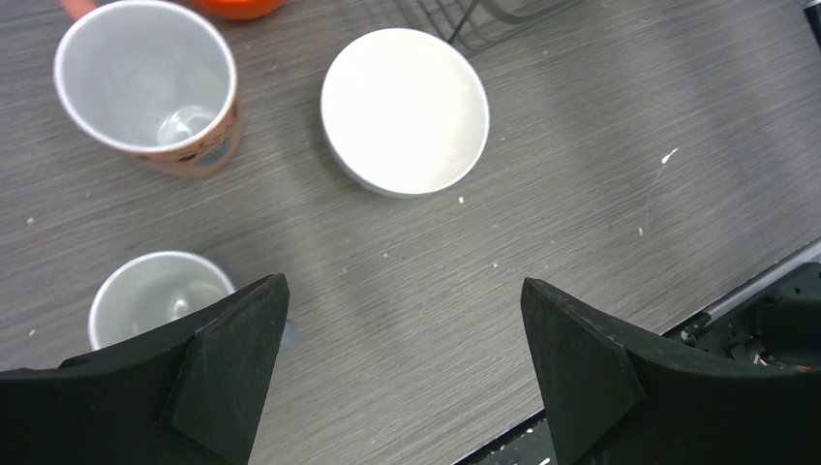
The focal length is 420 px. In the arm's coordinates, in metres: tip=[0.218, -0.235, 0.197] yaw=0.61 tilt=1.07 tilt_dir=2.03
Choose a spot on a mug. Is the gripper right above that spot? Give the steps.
Mug: pixel (143, 58)
Going straight down, the gripper lands at: (341, 298)
Gap right in the picture: about -0.127 m
Gap up in the picture: about 0.135 m
Picture right, in the arm's axes = (cos(yaw), sin(yaw)) = (cos(0.61), sin(0.61)) = (0.820, 0.573)
Picture up, in the arm's axes = (-sin(yaw), cos(yaw)) = (-0.573, 0.820)
Move = gap right * picture right + gap up * picture up = -0.127 * (0.820, 0.573) + 0.135 * (-0.573, 0.820) = (-0.181, 0.038) m
Goal = tip + move = (0.218, -0.235) + (-0.181, 0.038) = (0.037, -0.197) m
Distance to move = sqrt((-0.181)^2 + 0.038^2) = 0.185 m
Lined up (within 0.02 m)? 0.185 >= 0.02, so no
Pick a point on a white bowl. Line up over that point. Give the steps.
White bowl: pixel (406, 115)
Going straight down, the gripper lands at: (341, 298)
Gap right in the picture: about 0.033 m
Gap up in the picture: about 0.124 m
Picture right, in the arm's axes = (cos(yaw), sin(yaw)) = (cos(0.61), sin(0.61)) = (0.820, 0.573)
Picture up, in the arm's axes = (-sin(yaw), cos(yaw)) = (-0.573, 0.820)
Move = gap right * picture right + gap up * picture up = 0.033 * (0.820, 0.573) + 0.124 * (-0.573, 0.820) = (-0.044, 0.121) m
Goal = tip + move = (0.218, -0.235) + (-0.044, 0.121) = (0.174, -0.114) m
Distance to move = sqrt((-0.044)^2 + 0.121^2) = 0.129 m
Lined up already (within 0.02 m)? 0.129 >= 0.02, so no
